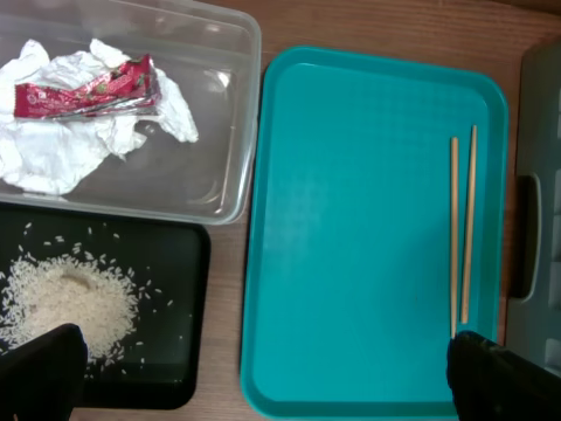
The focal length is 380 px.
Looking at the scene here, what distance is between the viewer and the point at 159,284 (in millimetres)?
402

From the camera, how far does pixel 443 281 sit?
1.521 feet

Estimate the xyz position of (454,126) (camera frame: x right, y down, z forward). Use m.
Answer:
(0.214, -0.103, 0.474)

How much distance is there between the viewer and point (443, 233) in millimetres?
466

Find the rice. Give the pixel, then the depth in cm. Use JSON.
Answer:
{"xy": [69, 305], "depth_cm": 38.2}

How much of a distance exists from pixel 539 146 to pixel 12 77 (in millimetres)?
581

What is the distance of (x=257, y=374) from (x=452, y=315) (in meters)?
0.244

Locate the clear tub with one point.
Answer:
(233, 117)

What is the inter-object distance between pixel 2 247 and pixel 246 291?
0.252 m

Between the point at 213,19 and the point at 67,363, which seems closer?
the point at 67,363

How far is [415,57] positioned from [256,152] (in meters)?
0.234

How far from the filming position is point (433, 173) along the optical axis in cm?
46.6

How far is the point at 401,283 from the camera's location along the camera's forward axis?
45.4 centimetres

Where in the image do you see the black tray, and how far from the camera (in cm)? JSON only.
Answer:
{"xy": [186, 350], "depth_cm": 40.5}

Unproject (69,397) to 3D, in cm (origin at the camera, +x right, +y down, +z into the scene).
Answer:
(-4.9, 4.4, 8.6)

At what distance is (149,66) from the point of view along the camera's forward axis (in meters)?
0.367

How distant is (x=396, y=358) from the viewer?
449 millimetres

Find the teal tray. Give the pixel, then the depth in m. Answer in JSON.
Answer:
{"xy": [362, 234], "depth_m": 0.447}

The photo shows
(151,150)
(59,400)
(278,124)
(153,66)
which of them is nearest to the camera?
(59,400)

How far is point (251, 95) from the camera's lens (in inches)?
12.91

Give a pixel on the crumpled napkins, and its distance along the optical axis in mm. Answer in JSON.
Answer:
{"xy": [46, 152], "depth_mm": 368}

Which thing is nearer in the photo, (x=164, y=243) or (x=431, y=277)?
(x=164, y=243)

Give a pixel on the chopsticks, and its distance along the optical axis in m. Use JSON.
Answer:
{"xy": [469, 222], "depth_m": 0.469}
